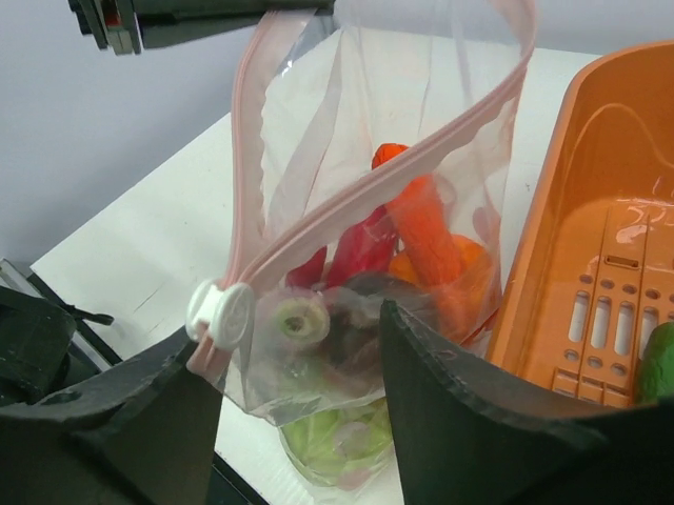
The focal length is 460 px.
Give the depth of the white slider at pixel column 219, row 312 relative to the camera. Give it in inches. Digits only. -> 3.9
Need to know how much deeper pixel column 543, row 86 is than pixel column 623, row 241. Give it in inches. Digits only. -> 8.1
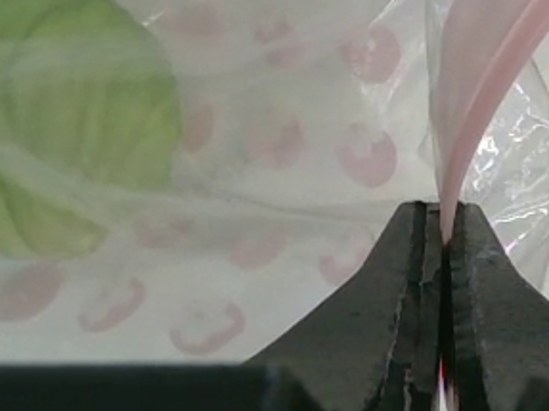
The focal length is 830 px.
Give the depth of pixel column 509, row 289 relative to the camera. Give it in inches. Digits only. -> 3.9
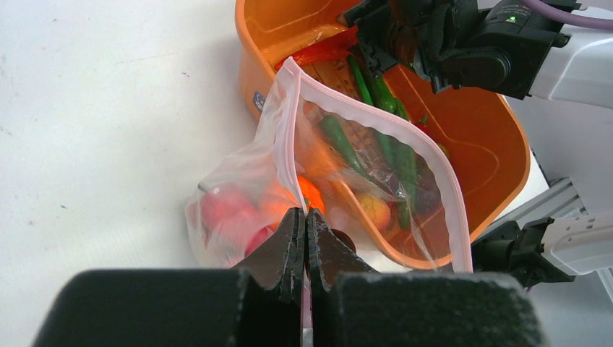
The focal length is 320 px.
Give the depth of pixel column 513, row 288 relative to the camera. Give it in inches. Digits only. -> 1.3
